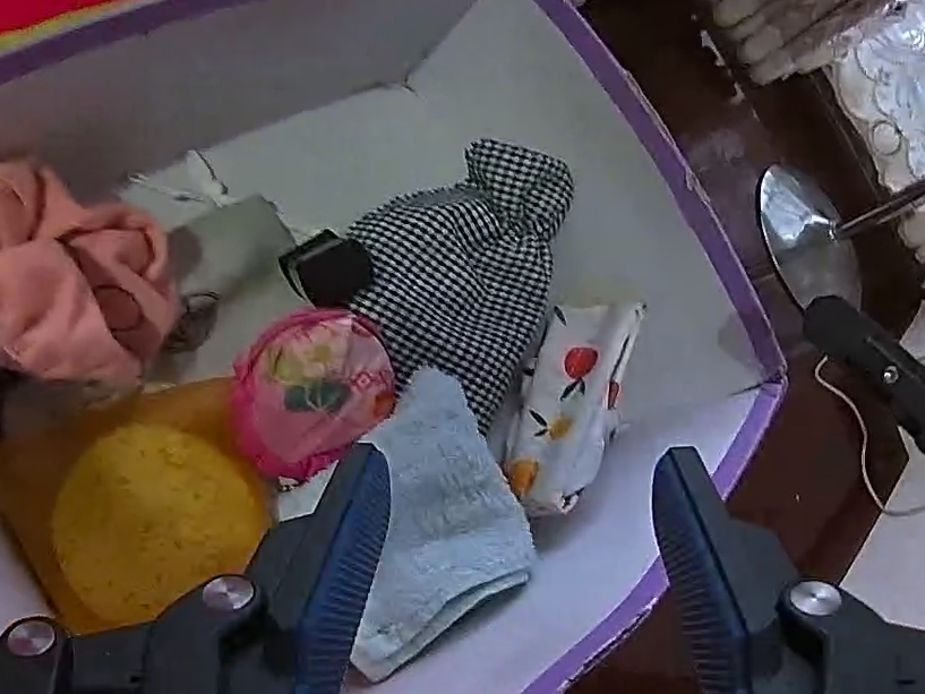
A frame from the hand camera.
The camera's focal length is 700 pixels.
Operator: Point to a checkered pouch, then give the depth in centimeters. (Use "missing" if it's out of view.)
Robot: (462, 266), 31 cm
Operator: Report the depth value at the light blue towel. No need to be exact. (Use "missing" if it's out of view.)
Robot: 27 cm
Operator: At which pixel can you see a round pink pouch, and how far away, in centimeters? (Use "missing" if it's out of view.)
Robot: (315, 391), 25 cm
